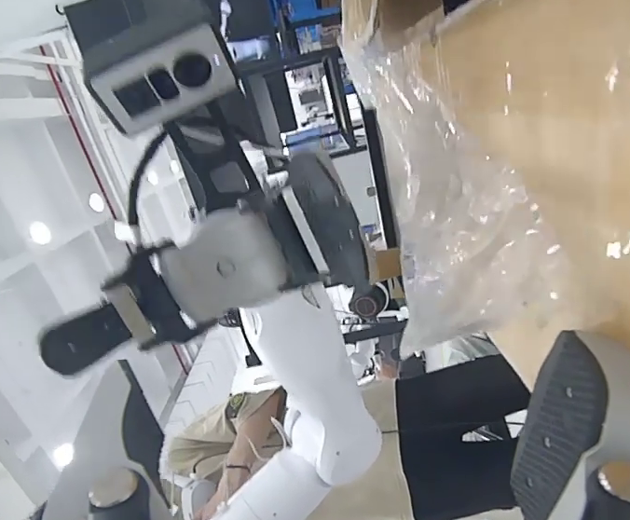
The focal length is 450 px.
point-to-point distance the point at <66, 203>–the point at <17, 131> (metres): 0.8
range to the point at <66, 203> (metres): 5.3
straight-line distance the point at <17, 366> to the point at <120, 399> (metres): 4.8
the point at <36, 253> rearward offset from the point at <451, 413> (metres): 3.7
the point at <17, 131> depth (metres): 5.0
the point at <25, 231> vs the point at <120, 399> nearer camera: point at <120, 399>
